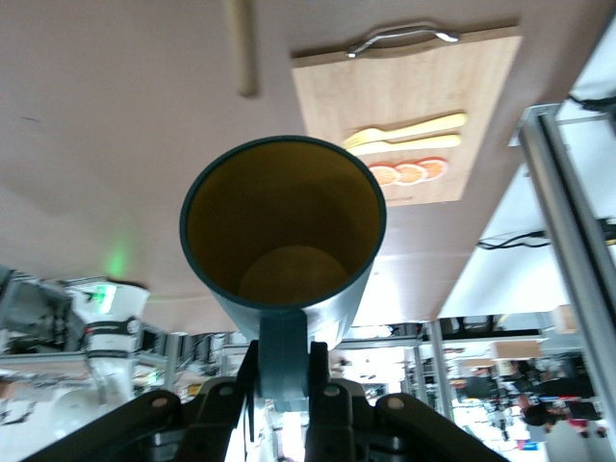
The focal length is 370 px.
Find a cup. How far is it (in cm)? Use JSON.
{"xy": [283, 235], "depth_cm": 19.7}
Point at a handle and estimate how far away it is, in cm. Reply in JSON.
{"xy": [283, 362], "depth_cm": 12.2}
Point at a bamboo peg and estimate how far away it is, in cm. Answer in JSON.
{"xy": [242, 46], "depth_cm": 39.7}
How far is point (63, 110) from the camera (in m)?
0.473
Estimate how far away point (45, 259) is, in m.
0.902
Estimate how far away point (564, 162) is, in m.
0.455
